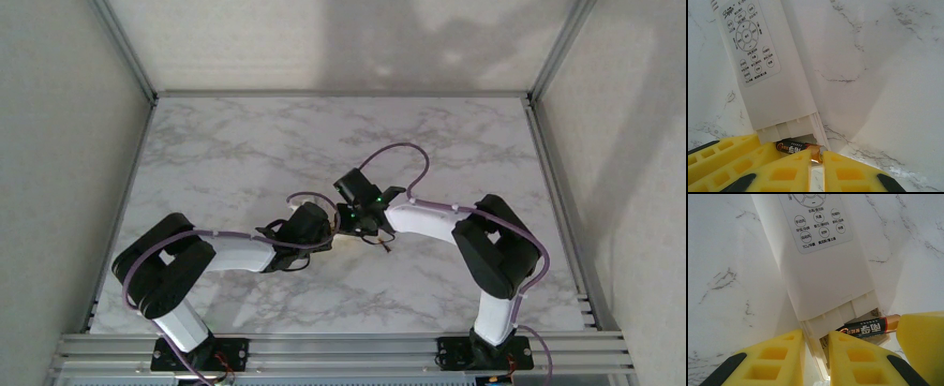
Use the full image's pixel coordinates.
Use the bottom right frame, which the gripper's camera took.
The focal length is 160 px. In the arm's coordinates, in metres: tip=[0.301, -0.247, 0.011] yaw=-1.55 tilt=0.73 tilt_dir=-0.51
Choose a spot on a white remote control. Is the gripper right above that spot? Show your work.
White remote control: pixel (824, 282)
Spot straight below the gripper: (817, 338)
Gap right in the picture: about -0.003 m
Gap up in the picture: about 0.033 m
Picture right, in the arm's axes = (cos(yaw), sin(yaw)) = (cos(-1.55), sin(-1.55)) = (0.021, -1.000)
Picture up, in the arm's axes = (-sin(yaw), cos(yaw)) = (1.000, 0.021)
Move = gap right * picture right + gap up * picture up = -0.003 * (0.021, -1.000) + 0.033 * (1.000, 0.021) = (0.033, 0.004) m
New position = tip + move = (0.301, -0.247) + (0.033, 0.004) = (0.334, -0.243) m
Distance to move = sqrt(0.033^2 + 0.004^2) = 0.033 m
Lined up (within 0.02 m)? 0.033 >= 0.02, so no
